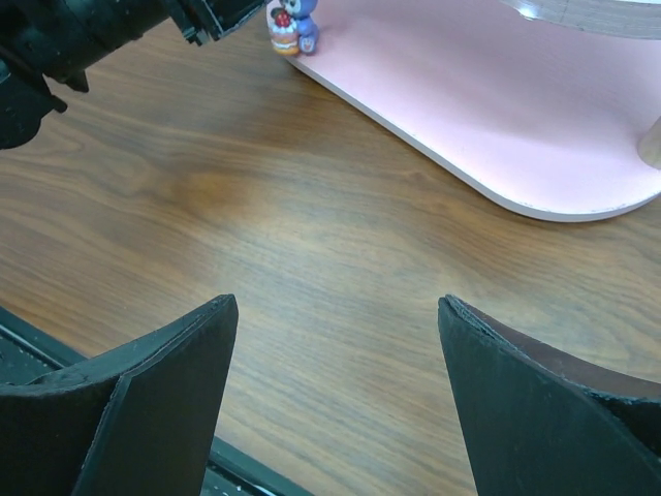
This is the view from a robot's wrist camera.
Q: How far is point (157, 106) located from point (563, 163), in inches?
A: 15.5
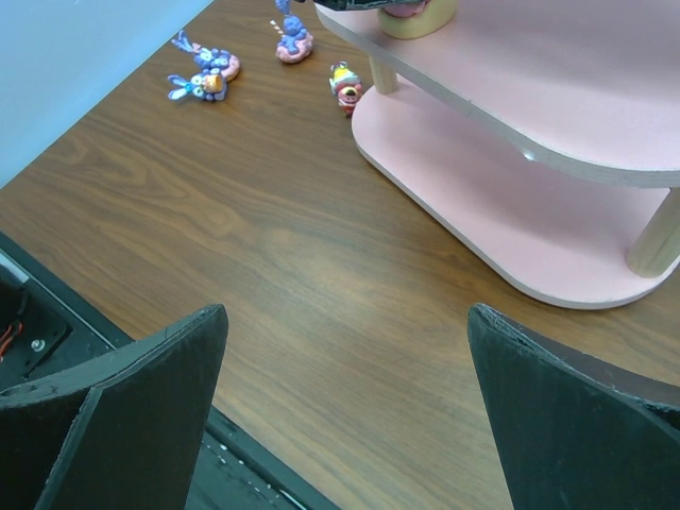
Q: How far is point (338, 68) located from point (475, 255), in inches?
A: 13.1
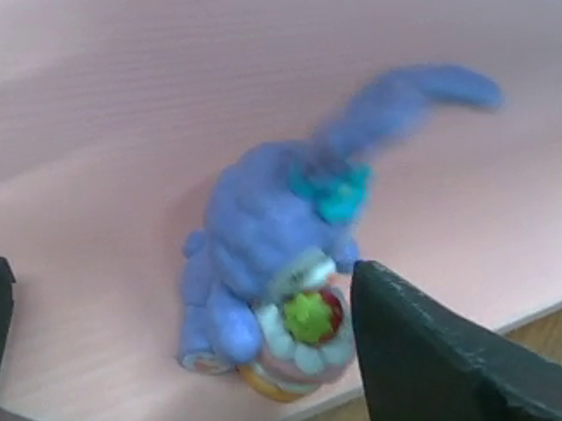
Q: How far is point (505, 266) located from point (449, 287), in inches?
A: 1.0
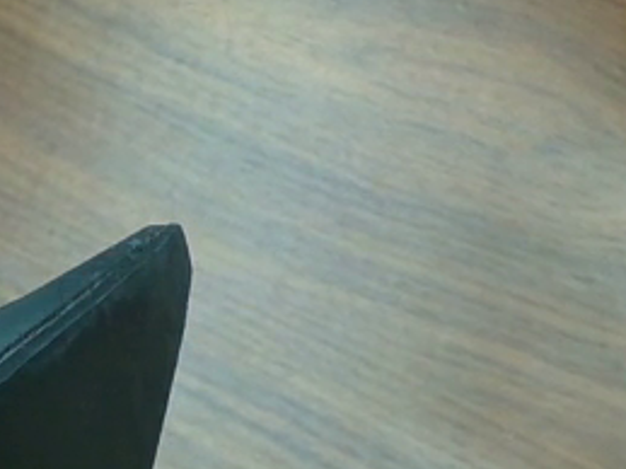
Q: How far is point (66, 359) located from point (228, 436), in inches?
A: 8.5
